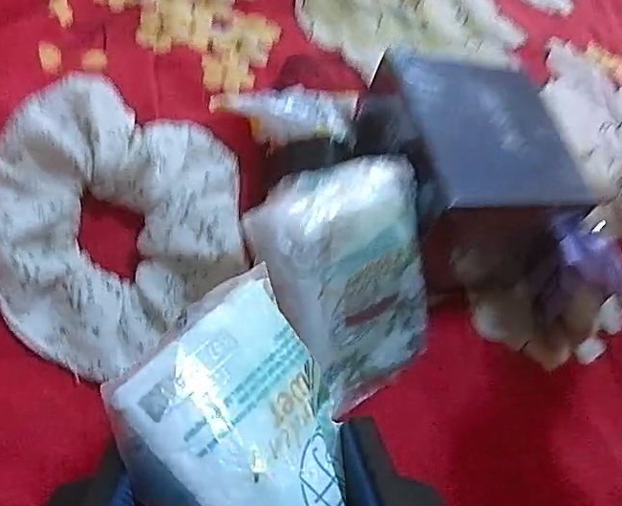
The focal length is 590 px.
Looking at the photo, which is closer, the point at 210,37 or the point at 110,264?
the point at 110,264

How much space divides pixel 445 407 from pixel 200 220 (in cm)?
11.9

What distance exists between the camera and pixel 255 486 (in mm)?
93

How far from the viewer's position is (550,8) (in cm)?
38.8

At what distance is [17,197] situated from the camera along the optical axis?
183mm

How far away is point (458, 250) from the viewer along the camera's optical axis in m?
0.22

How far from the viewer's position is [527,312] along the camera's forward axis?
10.22 inches

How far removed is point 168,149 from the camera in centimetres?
21.2

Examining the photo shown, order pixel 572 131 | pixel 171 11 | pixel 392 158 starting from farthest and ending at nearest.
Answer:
1. pixel 572 131
2. pixel 171 11
3. pixel 392 158

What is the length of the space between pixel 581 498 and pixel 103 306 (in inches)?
8.14

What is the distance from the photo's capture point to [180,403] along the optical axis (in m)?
0.09

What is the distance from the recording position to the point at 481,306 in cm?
25.6

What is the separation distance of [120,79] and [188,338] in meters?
0.18

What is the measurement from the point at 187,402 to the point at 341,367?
0.361ft

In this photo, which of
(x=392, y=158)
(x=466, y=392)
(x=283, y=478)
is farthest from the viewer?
(x=466, y=392)

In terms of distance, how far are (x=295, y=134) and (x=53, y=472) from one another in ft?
0.51

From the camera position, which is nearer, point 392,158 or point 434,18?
point 392,158

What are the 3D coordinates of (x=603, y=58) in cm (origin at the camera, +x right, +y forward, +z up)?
(21.6, 37.6, 14.2)

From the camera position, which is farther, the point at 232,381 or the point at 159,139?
the point at 159,139

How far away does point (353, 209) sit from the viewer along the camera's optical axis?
0.18 m

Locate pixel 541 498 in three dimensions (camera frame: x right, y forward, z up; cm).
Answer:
(9.6, 21.1, -9.8)

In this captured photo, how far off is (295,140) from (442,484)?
0.14 meters

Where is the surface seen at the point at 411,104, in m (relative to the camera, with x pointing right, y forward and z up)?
(0.038, 0.210, 0.054)
